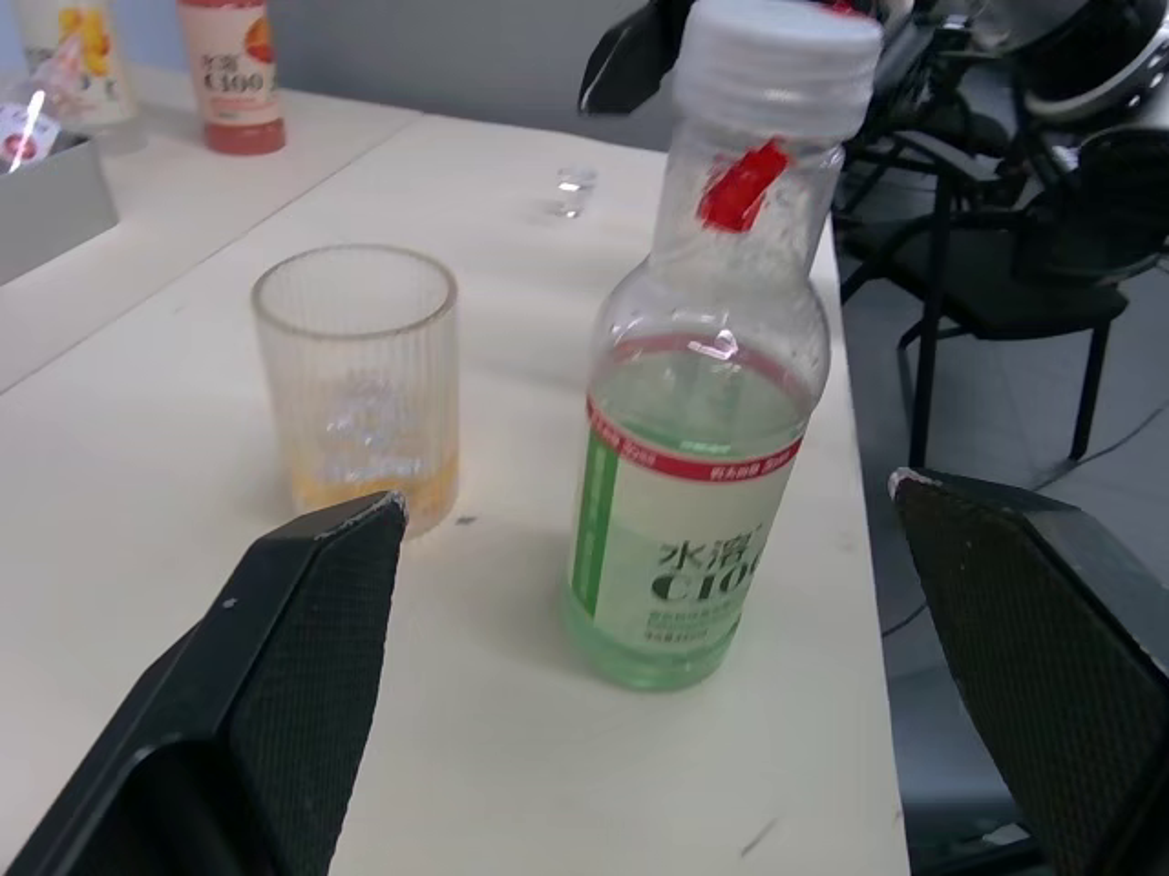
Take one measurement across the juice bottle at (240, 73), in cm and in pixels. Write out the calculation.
Physical size ≈ 5.9 cm
Edges: (194, 82), (273, 67)
Size in the image = √((273 − 194)² + (82 − 67)²) = 80 px
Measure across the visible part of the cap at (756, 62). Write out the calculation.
Physical size ≈ 3.8 cm
Edges: (682, 51), (872, 80)
Size in the image = √((872 − 682)² + (80 − 51)²) = 192 px
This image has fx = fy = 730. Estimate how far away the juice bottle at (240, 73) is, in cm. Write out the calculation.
Depth = focal length × physical size ÷ size in the image = 730 × 5.9 ÷ 80 = 53.8 cm
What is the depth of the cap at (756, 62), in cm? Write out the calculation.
Depth = focal length × physical size ÷ size in the image = 730 × 3.8 ÷ 192 = 14.4 cm
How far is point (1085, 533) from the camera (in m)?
0.072
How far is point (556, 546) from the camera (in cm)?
28.8
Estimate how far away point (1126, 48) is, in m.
0.297
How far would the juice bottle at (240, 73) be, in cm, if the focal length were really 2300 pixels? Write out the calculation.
Depth = focal length × physical size ÷ size in the image = 2300 × 5.9 ÷ 80 = 169.6 cm
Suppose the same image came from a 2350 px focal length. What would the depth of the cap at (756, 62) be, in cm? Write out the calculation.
Depth = focal length × physical size ÷ size in the image = 2350 × 3.8 ÷ 192 = 46.5 cm
